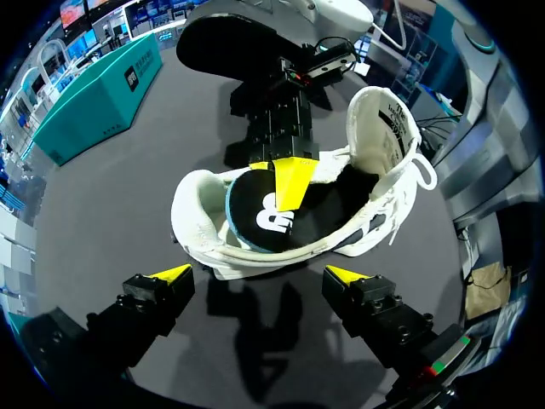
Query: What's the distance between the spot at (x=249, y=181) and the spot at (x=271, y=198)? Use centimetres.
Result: 1.9 cm
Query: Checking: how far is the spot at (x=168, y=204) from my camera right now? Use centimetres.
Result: 20.7 cm
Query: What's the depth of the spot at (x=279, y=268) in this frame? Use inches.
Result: 7.3 in
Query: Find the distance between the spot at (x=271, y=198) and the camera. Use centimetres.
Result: 12.5 cm
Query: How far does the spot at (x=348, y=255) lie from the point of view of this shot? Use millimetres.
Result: 184 mm
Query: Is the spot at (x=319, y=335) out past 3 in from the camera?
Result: Yep
